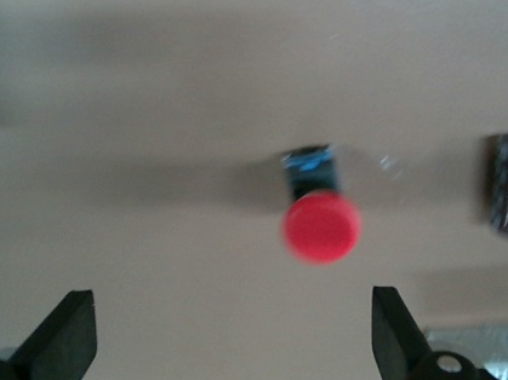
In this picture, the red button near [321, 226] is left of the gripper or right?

right

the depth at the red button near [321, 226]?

9 inches

